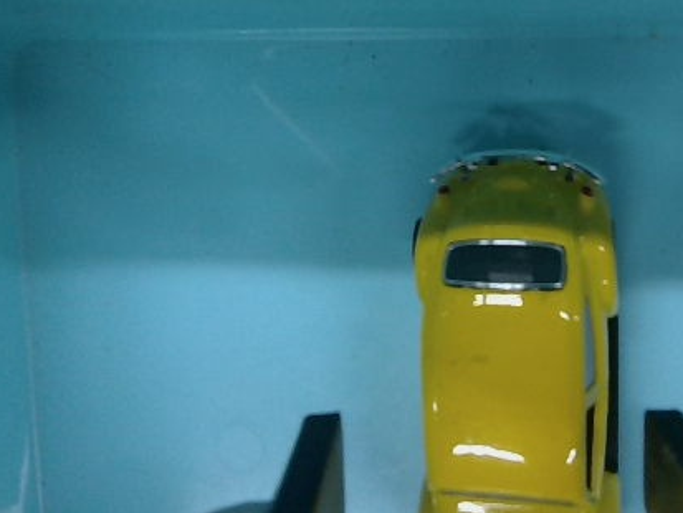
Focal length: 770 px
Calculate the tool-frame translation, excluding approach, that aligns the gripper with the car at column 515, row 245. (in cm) You'd move 1 centimeter right and 4 centimeters up.
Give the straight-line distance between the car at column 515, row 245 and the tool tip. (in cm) My estimate: 4 centimeters.
